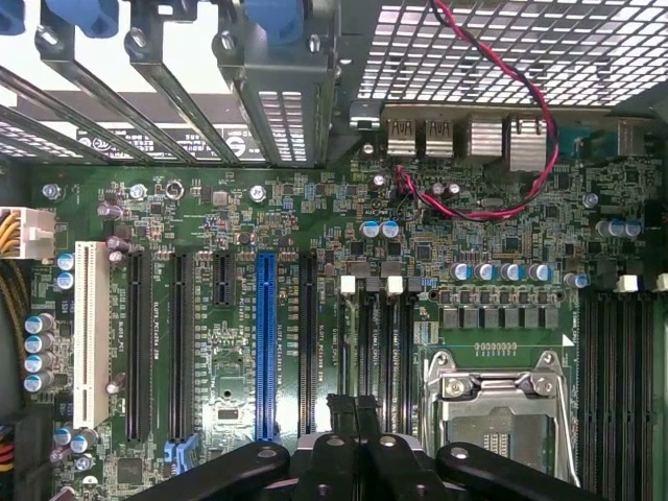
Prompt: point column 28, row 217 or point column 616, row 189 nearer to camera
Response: point column 28, row 217

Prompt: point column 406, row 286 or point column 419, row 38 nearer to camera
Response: point column 419, row 38

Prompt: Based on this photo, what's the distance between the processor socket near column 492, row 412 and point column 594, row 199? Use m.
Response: 0.123 m

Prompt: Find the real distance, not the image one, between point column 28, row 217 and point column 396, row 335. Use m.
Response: 0.179 m

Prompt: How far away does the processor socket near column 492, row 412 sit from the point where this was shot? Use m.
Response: 0.208 m

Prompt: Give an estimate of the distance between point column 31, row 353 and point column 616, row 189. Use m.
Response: 0.308 m

